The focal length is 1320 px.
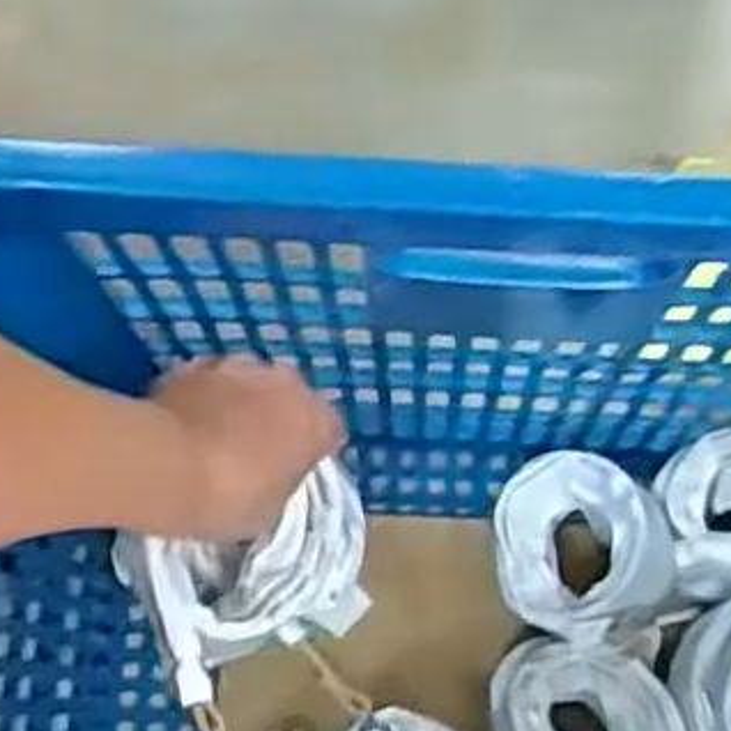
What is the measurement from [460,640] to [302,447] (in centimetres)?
30.8

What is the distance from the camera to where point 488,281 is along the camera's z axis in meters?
0.52

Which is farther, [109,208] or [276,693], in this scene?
[276,693]

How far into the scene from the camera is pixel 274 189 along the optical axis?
1.478 feet

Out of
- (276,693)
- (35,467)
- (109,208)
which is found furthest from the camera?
(276,693)

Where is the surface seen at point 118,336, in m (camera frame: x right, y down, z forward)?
(-0.104, -0.012, 0.563)

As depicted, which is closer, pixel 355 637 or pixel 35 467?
pixel 35 467

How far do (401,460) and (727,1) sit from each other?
404 mm

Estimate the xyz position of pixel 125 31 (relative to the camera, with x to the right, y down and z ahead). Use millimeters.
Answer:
(-170, -237, 950)

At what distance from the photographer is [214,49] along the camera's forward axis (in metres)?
0.96

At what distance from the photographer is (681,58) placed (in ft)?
3.07

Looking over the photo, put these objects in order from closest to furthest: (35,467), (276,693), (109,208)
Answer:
1. (35,467)
2. (109,208)
3. (276,693)

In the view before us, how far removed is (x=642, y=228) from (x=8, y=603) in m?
0.34

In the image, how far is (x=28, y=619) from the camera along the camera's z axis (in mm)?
635

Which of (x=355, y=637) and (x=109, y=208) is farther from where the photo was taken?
(x=355, y=637)

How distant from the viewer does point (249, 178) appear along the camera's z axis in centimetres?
45.1

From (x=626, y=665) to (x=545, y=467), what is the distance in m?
0.12

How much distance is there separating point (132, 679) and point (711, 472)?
367 millimetres

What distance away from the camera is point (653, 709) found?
703mm

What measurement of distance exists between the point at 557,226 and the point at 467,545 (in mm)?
385

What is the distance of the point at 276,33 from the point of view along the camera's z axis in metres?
0.96

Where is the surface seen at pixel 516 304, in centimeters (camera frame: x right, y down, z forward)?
(6.3, -2.5, 54.9)

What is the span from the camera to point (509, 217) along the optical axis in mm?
453
